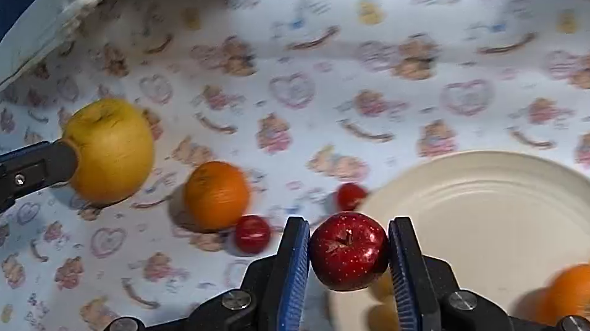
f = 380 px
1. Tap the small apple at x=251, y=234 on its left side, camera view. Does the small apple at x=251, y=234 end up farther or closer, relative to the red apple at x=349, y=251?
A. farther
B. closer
B. closer
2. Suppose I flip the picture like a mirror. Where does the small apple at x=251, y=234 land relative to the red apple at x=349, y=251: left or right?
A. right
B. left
A. right
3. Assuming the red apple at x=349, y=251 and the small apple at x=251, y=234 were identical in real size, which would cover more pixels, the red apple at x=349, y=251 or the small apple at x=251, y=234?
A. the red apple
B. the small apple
A. the red apple
